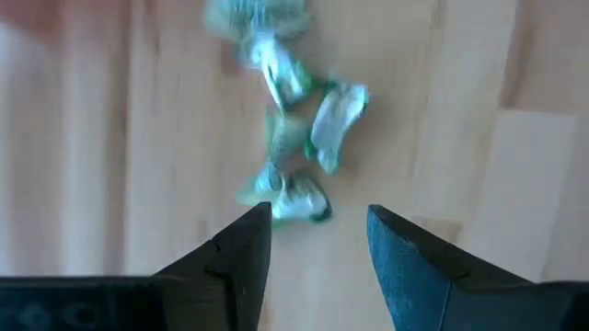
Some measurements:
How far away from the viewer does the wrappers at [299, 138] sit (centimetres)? I'd estimate 17.0 cm.
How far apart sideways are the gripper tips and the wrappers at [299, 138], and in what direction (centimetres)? Probably 0.9 cm to the left.
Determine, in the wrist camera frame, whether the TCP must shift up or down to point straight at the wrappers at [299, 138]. Direction: up.
